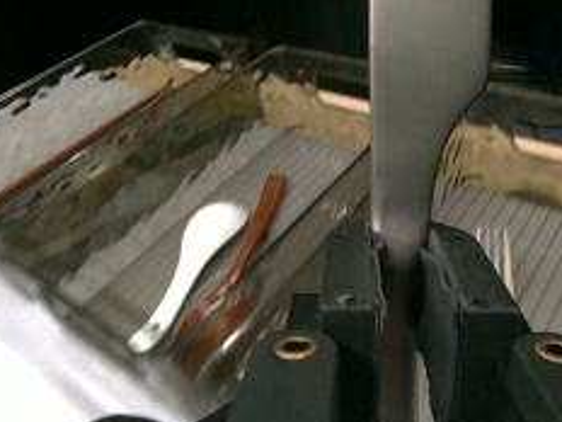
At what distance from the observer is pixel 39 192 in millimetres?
363

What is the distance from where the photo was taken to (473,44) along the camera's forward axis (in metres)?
0.08

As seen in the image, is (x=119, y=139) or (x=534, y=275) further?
(x=119, y=139)

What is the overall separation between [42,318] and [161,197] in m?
0.12

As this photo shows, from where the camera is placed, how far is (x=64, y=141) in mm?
533

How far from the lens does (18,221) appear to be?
1.176ft

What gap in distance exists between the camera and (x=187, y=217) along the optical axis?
0.42 m

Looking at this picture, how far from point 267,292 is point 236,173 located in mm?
198

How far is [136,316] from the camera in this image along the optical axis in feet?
1.17

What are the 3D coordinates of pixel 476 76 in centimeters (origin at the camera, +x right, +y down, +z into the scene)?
(3.0, -2.0, 7.8)

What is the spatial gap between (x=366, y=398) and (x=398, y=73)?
0.157 ft

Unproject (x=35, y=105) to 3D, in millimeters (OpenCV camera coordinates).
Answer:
(-219, -94, 505)

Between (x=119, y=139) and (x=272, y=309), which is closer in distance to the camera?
(x=272, y=309)

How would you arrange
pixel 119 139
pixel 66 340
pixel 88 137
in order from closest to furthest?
pixel 66 340, pixel 119 139, pixel 88 137

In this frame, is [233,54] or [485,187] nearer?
[485,187]

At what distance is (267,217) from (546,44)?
1443 millimetres

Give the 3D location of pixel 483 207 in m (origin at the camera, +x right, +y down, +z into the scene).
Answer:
(0.142, -0.003, 0.356)

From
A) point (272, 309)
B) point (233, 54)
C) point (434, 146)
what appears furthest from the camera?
point (233, 54)

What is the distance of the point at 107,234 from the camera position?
1.349 ft

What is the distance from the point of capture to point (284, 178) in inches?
16.75

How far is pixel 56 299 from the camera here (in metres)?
0.28

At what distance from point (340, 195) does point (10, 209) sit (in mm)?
211

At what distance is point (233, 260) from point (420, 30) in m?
0.31
